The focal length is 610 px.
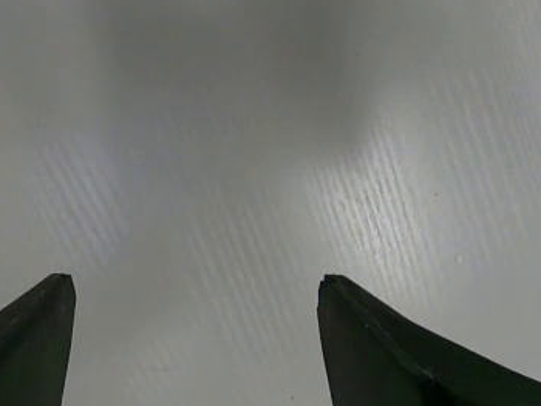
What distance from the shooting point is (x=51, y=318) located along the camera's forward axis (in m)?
0.12

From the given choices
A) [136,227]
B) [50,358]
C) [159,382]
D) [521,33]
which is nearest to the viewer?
[50,358]

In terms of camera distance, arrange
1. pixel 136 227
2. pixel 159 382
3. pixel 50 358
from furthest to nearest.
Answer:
1. pixel 159 382
2. pixel 136 227
3. pixel 50 358

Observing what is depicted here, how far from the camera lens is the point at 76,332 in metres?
0.28

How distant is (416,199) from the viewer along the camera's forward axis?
0.25 meters

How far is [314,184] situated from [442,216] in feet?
0.17

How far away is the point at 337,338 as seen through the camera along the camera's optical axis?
132 millimetres

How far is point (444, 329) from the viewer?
269 mm

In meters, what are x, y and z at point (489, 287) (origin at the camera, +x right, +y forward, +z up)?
(0.090, 0.261, -0.035)

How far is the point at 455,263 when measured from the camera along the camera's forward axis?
25.8 cm

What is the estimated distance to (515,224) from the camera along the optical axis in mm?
252

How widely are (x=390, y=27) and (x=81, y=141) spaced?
13.0 cm

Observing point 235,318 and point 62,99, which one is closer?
point 62,99

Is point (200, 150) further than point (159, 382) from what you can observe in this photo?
No

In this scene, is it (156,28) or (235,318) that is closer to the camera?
(156,28)

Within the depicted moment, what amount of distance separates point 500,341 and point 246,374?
0.11 m

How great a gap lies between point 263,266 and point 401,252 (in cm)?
5.7

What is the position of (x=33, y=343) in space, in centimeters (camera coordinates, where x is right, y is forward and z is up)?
(-4.4, 11.0, -2.6)

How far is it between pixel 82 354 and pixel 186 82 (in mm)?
140

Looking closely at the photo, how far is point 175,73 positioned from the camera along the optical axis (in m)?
0.24

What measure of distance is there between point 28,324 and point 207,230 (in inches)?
6.02

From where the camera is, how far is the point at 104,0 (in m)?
0.23

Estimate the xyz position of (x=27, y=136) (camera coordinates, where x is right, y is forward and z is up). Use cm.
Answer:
(-10.3, 24.7, 2.8)
